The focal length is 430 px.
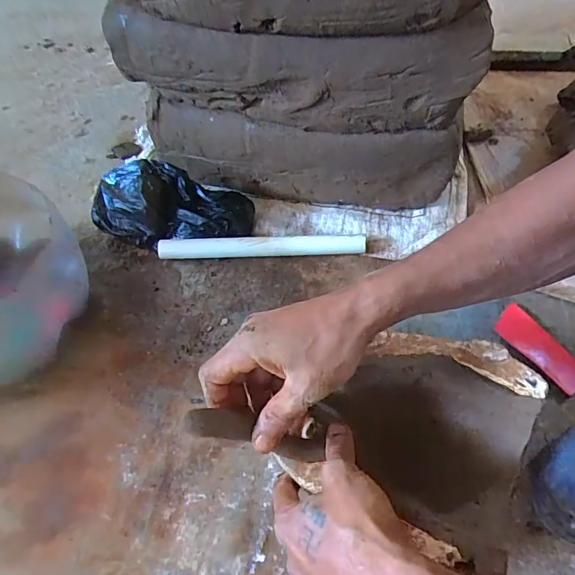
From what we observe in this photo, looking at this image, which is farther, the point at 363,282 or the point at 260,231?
the point at 260,231

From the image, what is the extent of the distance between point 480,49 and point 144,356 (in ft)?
1.556

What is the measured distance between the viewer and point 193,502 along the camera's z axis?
40.5 cm

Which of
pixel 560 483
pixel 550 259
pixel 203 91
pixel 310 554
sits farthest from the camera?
pixel 203 91

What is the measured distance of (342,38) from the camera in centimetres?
40.7

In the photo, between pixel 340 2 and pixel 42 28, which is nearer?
pixel 340 2

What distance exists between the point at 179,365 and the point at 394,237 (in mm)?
322

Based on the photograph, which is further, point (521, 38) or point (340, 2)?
point (521, 38)

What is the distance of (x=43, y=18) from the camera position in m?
0.991

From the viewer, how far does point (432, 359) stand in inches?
15.66

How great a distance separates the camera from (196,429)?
0.304 metres

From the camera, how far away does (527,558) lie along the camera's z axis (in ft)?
1.228

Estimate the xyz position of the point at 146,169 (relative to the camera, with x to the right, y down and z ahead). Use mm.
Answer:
(-183, -153, 553)

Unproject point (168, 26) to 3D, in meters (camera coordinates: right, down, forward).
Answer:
(-0.128, -0.280, 0.456)

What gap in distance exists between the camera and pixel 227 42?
44.5cm

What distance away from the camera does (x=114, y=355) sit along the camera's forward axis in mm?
492

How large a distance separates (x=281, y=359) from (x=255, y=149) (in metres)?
0.339

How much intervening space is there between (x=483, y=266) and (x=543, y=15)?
38.49 inches

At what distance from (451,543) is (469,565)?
16mm

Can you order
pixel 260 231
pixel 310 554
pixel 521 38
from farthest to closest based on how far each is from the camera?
pixel 521 38 > pixel 260 231 > pixel 310 554

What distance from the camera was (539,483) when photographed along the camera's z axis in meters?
0.370

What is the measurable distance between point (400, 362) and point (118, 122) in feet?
2.217

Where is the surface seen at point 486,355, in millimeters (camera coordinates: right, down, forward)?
(178, 61, 386)
